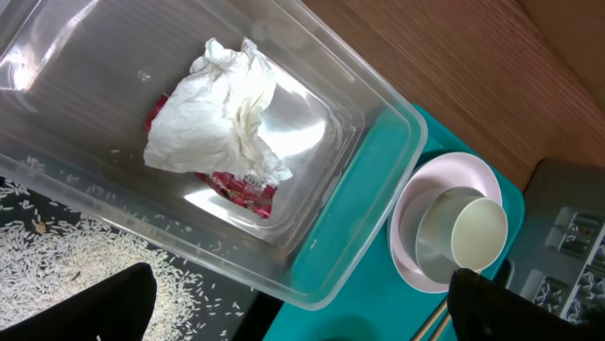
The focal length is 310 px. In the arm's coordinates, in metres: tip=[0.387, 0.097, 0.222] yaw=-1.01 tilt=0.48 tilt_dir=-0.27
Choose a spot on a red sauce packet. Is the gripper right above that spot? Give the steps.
Red sauce packet: at (249, 193)
Spot straight below the gripper: (225, 180)
Error right in the image: about 0.021 m
Error up in the image: about -0.013 m
Image right, in the arm's axes = (cos(yaw), sin(yaw)) = (cos(-1.01), sin(-1.01)) = (0.532, -0.847)
Image up, in the arm's axes = (-sin(yaw), cos(yaw)) = (0.847, 0.532)
Move = error right * image right + error up * image up = 0.021 * (0.532, -0.847) + (-0.013) * (0.847, 0.532) = (0.000, -0.025) m
Target = tip + move = (0.387, 0.097) + (0.000, -0.025) = (0.387, 0.072) m
Length of the move = sqrt(0.000^2 + (-0.025)^2) = 0.025 m
Lined up (within 0.02 m)? 0.025 >= 0.02, so no
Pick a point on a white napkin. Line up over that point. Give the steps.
White napkin: at (204, 140)
Spot straight below the gripper: (225, 180)
Error right in the image: about -0.017 m
Error up in the image: about 0.035 m
Image right, in the arm's axes = (cos(yaw), sin(yaw)) = (cos(-1.01), sin(-1.01)) = (0.532, -0.847)
Image up, in the arm's axes = (-sin(yaw), cos(yaw)) = (0.847, 0.532)
Move = error right * image right + error up * image up = -0.017 * (0.532, -0.847) + 0.035 * (0.847, 0.532) = (0.021, 0.033) m
Target = tip + move = (0.387, 0.097) + (0.021, 0.033) = (0.408, 0.130) m
Length of the move = sqrt(0.021^2 + 0.033^2) = 0.039 m
Lined up before moving (within 0.02 m)? 0.039 >= 0.02, so no
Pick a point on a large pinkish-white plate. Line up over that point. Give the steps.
Large pinkish-white plate: at (457, 170)
Spot straight below the gripper: (225, 180)
Error right in the image: about 0.296 m
Error up in the image: about -0.006 m (measured parallel to the ground, though from here the point appears above the landing spot)
Image right, in the arm's axes = (cos(yaw), sin(yaw)) = (cos(-1.01), sin(-1.01)) = (0.532, -0.847)
Image up, in the arm's axes = (-sin(yaw), cos(yaw)) = (0.847, 0.532)
Move = error right * image right + error up * image up = 0.296 * (0.532, -0.847) + (-0.006) * (0.847, 0.532) = (0.152, -0.254) m
Target = tip + move = (0.387, 0.097) + (0.152, -0.254) = (0.539, -0.157) m
Length of the move = sqrt(0.152^2 + (-0.254)^2) = 0.296 m
Lined up before moving (within 0.02 m)? 0.296 >= 0.02, so no
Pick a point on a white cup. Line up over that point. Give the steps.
White cup: at (463, 231)
Spot straight below the gripper: (225, 180)
Error right in the image: about 0.229 m
Error up in the image: about -0.056 m
Image right, in the arm's axes = (cos(yaw), sin(yaw)) = (cos(-1.01), sin(-1.01)) = (0.532, -0.847)
Image up, in the arm's axes = (-sin(yaw), cos(yaw)) = (0.847, 0.532)
Move = error right * image right + error up * image up = 0.229 * (0.532, -0.847) + (-0.056) * (0.847, 0.532) = (0.074, -0.224) m
Target = tip + move = (0.387, 0.097) + (0.074, -0.224) = (0.461, -0.127) m
Length of the move = sqrt(0.074^2 + (-0.224)^2) = 0.236 m
Lined up before moving (within 0.02 m)? 0.236 >= 0.02, so no
